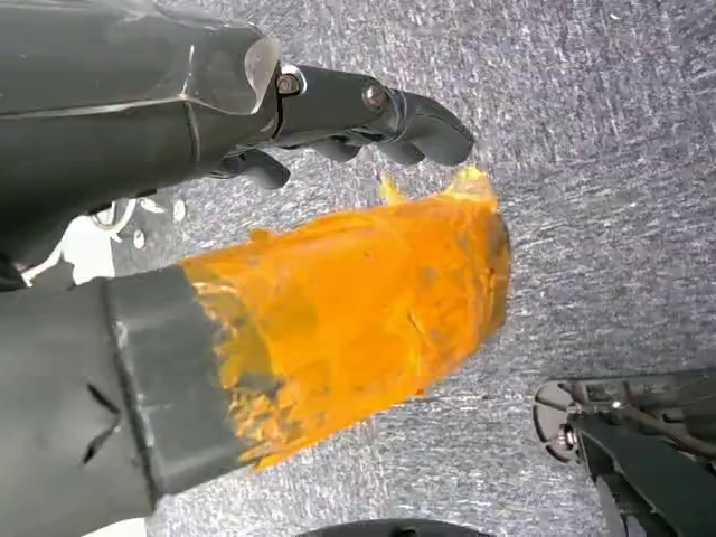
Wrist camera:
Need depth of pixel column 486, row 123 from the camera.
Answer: 577 mm
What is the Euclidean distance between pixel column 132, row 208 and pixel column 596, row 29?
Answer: 974 mm
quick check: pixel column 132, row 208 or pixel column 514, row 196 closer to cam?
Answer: pixel column 514, row 196
